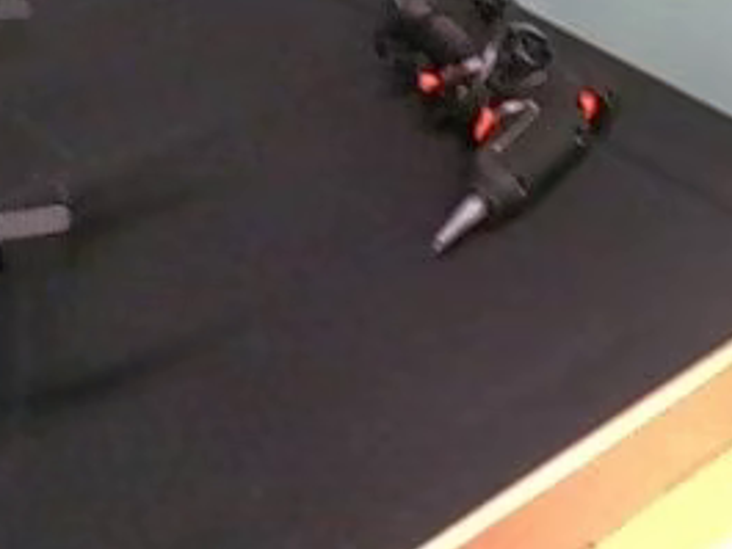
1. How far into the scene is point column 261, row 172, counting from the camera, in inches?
18.2in
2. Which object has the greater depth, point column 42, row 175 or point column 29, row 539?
point column 42, row 175
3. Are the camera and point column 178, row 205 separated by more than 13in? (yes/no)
yes
